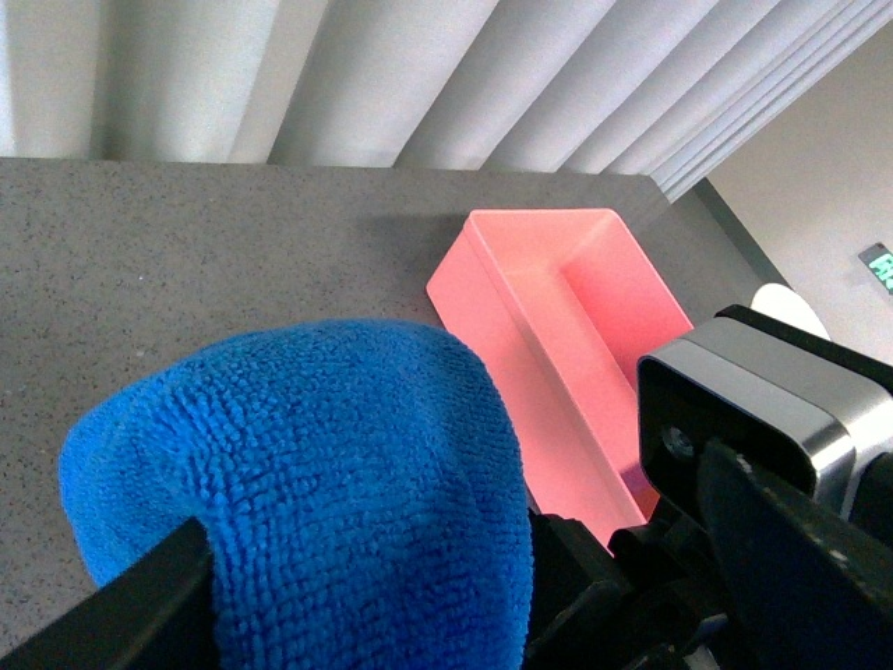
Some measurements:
Left/right offset of the bunched towel near column 306, row 475 with respect to the end effector? left: 1.2 inches
